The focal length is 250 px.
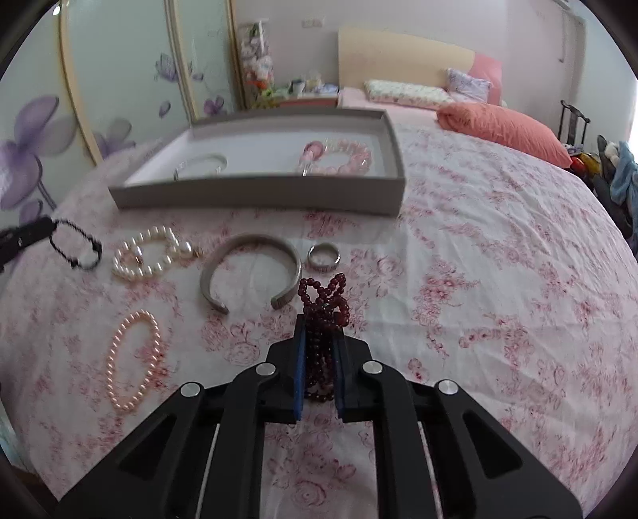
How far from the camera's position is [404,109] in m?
1.312

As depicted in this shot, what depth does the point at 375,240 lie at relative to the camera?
17.5 centimetres

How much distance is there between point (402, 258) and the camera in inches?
6.39

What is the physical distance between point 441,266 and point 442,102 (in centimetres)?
178.4

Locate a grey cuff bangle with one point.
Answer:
(249, 272)

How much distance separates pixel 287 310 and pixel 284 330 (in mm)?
13

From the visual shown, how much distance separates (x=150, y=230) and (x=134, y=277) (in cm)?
5.7

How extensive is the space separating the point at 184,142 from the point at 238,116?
10.3cm

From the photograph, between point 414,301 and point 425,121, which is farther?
point 425,121

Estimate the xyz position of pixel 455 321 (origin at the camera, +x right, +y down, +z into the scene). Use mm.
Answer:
(82, 37, 129)

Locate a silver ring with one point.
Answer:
(324,256)

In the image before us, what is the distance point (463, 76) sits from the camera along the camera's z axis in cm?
133.2

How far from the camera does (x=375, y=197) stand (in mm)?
178

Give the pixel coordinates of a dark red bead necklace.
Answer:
(324, 304)

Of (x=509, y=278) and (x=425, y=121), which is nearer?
(x=509, y=278)

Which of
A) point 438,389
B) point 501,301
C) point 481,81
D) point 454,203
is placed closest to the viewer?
point 438,389

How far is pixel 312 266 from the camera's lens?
16.0 cm

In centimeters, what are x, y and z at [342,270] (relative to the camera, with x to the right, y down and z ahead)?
(1.5, 0.7, 15.9)

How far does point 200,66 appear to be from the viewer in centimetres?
113.5

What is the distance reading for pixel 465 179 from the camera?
9.17 inches
